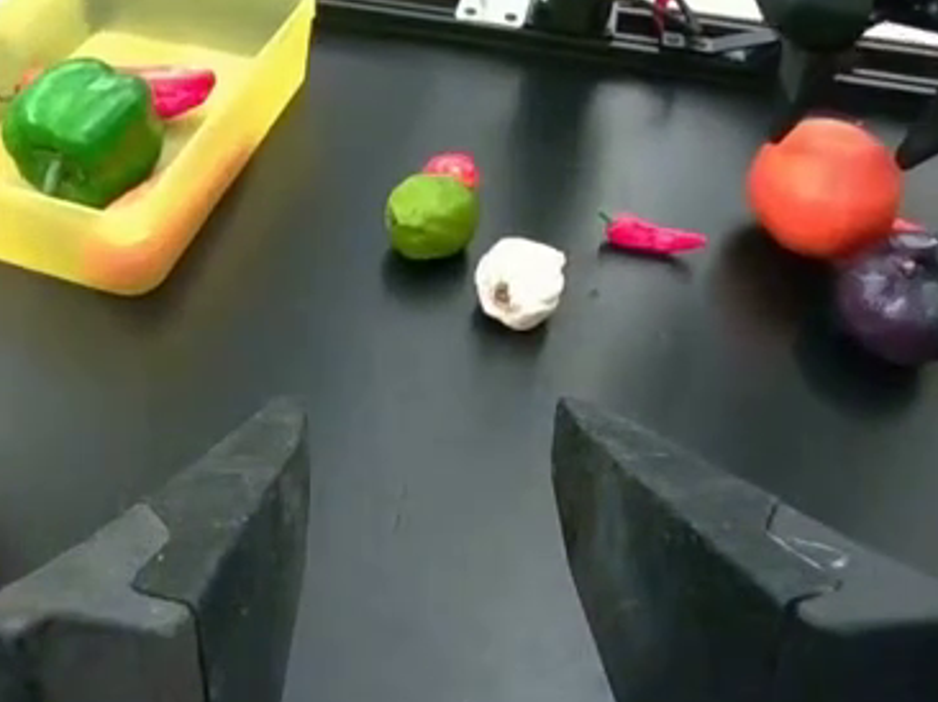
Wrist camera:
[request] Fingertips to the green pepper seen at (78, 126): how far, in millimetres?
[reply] I'd put it at 376 mm.
